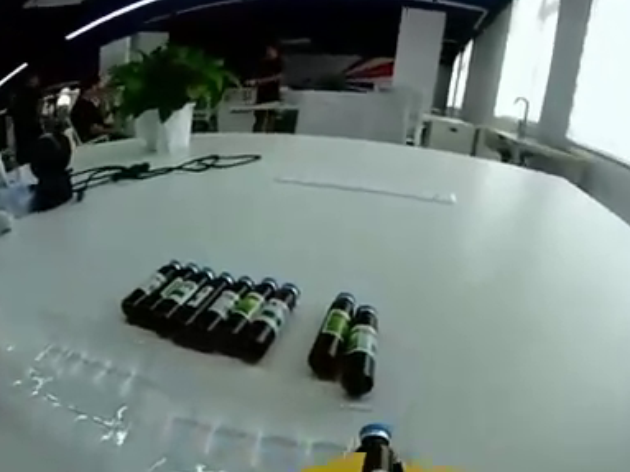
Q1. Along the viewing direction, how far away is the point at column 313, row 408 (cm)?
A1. Close to 17.1 centimetres.

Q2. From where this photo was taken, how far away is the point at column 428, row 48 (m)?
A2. It's about 4.915 metres away.

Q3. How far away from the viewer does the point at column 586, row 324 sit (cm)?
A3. Depth: 22.9 centimetres.

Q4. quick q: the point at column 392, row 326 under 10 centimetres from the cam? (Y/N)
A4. N.

